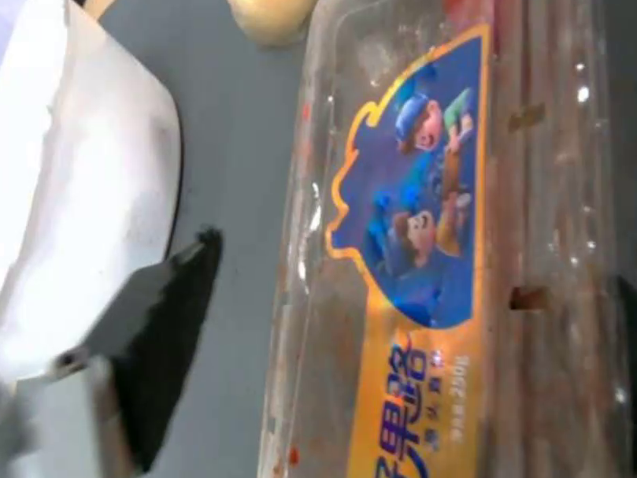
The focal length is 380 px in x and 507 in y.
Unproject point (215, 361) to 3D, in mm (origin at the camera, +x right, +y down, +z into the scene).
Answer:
(-60, 53, 224)

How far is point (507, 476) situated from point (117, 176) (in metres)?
0.242

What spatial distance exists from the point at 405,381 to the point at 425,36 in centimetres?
8.3

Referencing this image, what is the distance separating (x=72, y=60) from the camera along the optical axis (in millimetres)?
226

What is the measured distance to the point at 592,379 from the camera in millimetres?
77

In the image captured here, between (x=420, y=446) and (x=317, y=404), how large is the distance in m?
0.035

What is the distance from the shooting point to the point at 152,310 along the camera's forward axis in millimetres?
88

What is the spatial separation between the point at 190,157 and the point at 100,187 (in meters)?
0.067

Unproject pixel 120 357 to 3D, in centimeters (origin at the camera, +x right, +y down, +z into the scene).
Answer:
(-3.9, 1.8, 7.7)

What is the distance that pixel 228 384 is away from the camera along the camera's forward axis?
0.696ft

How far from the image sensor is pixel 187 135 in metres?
0.297

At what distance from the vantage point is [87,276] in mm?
234

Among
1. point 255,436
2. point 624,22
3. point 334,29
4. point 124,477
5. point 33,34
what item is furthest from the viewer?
point 33,34

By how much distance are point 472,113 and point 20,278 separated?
228mm

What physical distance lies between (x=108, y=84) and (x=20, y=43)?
5.45 inches

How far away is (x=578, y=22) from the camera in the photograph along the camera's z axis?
95 millimetres

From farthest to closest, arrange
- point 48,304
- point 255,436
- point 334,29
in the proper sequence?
point 48,304
point 255,436
point 334,29

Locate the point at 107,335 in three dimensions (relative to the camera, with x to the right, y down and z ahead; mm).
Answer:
(-45, 15, 82)

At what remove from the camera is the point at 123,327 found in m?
0.084

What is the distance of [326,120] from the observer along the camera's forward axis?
147 millimetres

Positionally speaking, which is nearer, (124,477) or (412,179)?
(124,477)

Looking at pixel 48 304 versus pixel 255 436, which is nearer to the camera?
pixel 255 436

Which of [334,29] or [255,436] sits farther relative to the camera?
[255,436]
